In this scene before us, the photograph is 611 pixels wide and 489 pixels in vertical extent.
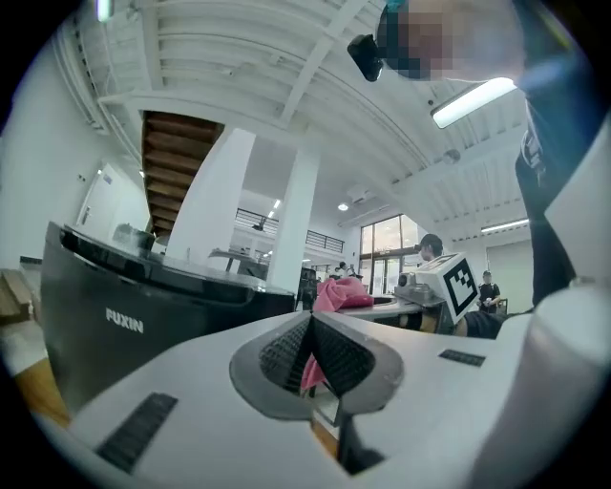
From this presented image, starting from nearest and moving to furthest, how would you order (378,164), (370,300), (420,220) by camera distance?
(370,300)
(378,164)
(420,220)

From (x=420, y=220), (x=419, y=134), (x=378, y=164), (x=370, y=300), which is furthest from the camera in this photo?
(x=420, y=220)

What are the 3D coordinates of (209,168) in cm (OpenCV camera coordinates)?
(-91.2, -66.0, 111.0)

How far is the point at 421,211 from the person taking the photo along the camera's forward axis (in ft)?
7.970

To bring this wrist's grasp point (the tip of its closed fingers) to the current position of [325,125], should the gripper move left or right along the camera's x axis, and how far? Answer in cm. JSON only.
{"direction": "right", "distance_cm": 19.1}

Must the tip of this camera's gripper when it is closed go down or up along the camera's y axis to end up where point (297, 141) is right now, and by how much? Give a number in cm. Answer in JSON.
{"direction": "up", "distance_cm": 114.0}

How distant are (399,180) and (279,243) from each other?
82.84 inches

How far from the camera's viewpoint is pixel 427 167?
1541 millimetres

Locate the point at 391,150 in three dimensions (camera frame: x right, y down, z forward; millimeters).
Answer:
(1071, -1137, 1514)

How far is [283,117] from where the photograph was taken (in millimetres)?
1218

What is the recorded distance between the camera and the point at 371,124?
1268 mm

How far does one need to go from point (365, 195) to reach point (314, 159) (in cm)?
499.7

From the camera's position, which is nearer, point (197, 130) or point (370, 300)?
point (370, 300)

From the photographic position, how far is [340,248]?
288.94 inches

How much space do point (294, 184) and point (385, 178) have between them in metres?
1.570

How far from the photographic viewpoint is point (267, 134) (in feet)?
4.436

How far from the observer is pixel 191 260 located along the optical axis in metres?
1.231

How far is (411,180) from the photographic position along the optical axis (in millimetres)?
1782

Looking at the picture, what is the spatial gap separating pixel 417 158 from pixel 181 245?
280.8 cm

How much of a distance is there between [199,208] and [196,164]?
1032 millimetres

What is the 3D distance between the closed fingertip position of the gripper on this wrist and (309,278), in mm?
2040

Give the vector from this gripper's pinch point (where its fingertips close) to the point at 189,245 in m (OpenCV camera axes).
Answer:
(-1.137, 0.008, 1.042)

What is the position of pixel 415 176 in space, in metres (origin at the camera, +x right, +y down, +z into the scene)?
(1.572, -0.924, 1.715)

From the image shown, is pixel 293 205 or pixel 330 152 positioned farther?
pixel 330 152

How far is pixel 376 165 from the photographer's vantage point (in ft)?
6.006

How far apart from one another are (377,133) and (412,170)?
0.830m
